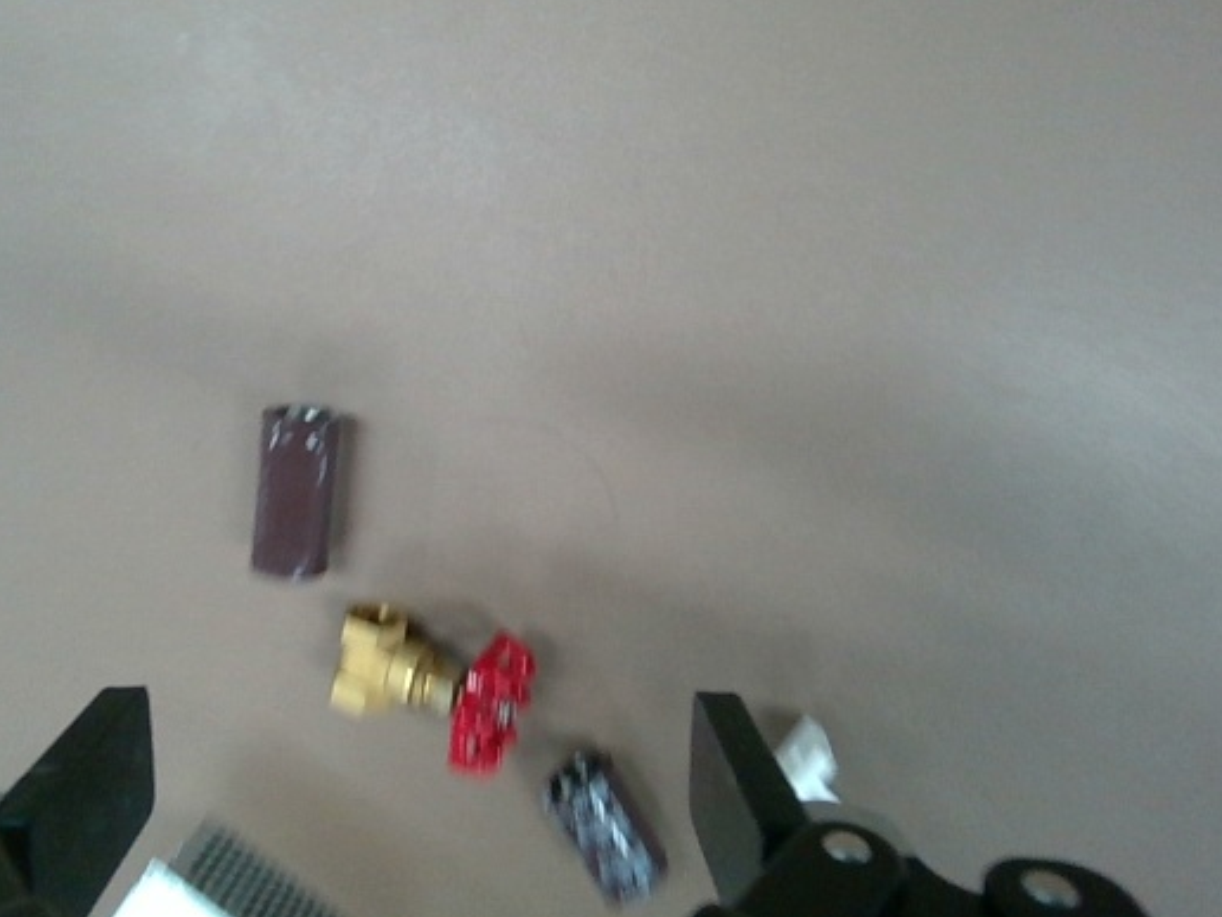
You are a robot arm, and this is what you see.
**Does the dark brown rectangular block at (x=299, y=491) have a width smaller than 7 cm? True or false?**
true

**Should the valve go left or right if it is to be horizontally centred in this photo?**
right

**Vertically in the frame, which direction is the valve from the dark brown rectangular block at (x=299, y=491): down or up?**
down

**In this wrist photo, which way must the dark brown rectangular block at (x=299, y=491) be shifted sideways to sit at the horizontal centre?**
right

